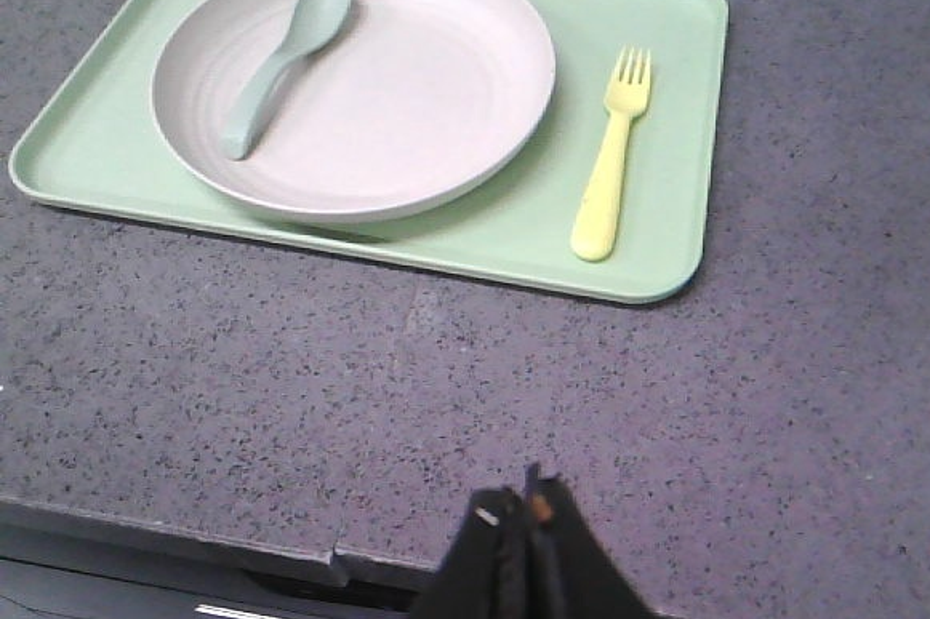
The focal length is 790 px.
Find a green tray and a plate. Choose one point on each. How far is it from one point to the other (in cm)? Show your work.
Green tray: at (93, 154), depth ≈ 44.5 cm
Plate: at (428, 90), depth ≈ 46.7 cm
Gap in the image plane ≈ 19.0 cm
Depth gap = 46.7 − 44.5 = 2.2 cm
Distance = √(gap in the image plane² + depth gap²) = √(19.0² + 2.2²) = 19.1 cm
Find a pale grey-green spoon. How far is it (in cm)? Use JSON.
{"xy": [322, 7], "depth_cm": 48.9}
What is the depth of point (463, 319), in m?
0.387
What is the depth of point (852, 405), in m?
0.360
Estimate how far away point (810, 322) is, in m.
0.385
